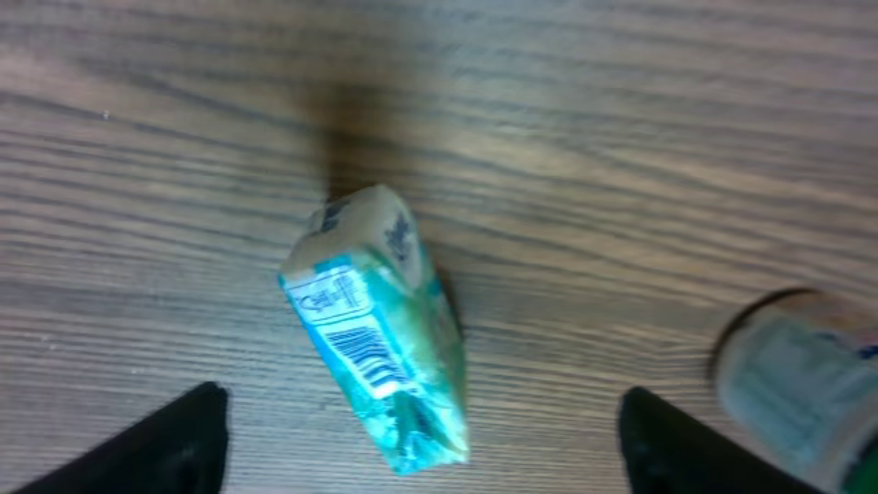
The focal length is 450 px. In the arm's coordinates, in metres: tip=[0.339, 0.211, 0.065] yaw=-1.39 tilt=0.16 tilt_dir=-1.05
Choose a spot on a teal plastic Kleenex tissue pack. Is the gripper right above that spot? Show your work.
Teal plastic Kleenex tissue pack: at (361, 286)
Spot straight below the gripper: (423, 353)
Error right in the picture: about -0.014 m
Error up in the picture: about 0.021 m
Picture right, in the arm's axes = (cos(yaw), sin(yaw)) = (cos(-1.39), sin(-1.39)) = (0.180, -0.984)
Picture up, in the arm's axes = (-sin(yaw), cos(yaw)) = (0.984, 0.180)
Move = error right * picture right + error up * picture up = -0.014 * (0.180, -0.984) + 0.021 * (0.984, 0.180) = (0.018, 0.018) m
Goal = tip + move = (0.339, 0.211) + (0.018, 0.018) = (0.357, 0.229) m
Distance to move = sqrt(0.018^2 + 0.018^2) = 0.025 m
Lined up (within 0.02 m)? 0.025 >= 0.02, so no
